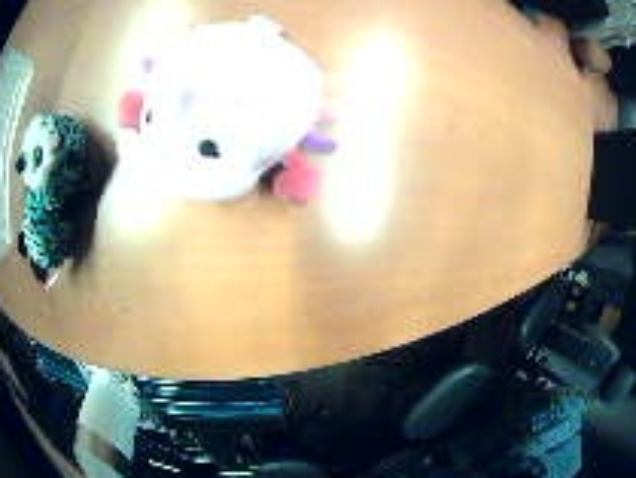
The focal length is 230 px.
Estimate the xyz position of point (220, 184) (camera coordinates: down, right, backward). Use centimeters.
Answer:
(-3.1, -5.9, -13.4)

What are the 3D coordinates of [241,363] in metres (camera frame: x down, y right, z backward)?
(0.145, -0.095, -0.255)

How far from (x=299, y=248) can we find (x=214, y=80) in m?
0.16

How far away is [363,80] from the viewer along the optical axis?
0.19 meters

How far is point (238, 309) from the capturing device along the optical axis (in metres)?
0.23

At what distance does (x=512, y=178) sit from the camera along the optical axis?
0.26m

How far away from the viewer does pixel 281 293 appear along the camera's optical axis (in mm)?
238

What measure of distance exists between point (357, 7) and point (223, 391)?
1.736ft

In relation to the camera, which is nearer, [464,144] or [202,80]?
[202,80]

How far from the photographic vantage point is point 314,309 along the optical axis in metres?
0.25

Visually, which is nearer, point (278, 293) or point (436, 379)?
point (278, 293)

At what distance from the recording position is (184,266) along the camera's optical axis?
212mm

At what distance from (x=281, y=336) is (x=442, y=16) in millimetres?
431

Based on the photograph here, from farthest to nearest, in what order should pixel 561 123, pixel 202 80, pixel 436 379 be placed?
pixel 436 379, pixel 561 123, pixel 202 80

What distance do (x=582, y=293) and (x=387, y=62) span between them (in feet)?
8.57

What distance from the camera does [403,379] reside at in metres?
1.44

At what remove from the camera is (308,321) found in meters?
0.25

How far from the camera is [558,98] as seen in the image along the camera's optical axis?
0.760ft

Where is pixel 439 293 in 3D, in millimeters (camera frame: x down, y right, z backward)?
(81, 165, -286)

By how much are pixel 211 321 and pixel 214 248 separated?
0.08 m

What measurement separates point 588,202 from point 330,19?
799mm

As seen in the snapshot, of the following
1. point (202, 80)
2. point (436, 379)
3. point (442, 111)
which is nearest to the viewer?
point (202, 80)

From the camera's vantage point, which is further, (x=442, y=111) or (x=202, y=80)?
(x=442, y=111)
